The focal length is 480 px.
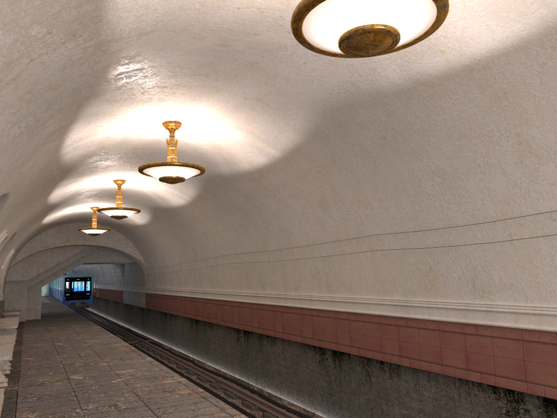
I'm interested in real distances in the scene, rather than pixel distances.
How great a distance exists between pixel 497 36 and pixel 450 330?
3632 mm

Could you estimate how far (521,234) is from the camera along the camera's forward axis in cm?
515

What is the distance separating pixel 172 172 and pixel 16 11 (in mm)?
4602

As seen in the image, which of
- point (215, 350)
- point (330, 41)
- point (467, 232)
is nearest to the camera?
point (330, 41)

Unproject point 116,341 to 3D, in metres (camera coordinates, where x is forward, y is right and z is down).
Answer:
(12.76, -4.28, 3.50)

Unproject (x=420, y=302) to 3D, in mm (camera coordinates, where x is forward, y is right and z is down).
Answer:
(6565, 1936, 1270)

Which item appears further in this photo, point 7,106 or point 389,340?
point 389,340

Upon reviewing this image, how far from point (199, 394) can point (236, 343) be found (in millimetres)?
5840

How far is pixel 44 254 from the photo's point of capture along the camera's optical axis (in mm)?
20154

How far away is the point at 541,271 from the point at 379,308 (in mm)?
2742

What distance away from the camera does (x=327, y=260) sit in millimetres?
8540

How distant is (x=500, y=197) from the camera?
5225mm

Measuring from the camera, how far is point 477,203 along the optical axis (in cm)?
550

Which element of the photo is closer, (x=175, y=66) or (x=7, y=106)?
(x=7, y=106)

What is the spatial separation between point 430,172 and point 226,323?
8.61 meters

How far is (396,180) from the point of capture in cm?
636

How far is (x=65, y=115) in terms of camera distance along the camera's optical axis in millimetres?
5324

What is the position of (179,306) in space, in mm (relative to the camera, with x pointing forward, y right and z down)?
(16979, -3494, 3437)

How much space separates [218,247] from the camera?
12892mm

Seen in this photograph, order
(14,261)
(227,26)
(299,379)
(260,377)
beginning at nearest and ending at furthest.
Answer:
(227,26), (299,379), (260,377), (14,261)

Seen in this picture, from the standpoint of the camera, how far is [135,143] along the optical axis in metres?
8.49

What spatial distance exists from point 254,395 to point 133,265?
15444 mm

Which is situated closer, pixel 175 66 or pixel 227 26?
pixel 227 26
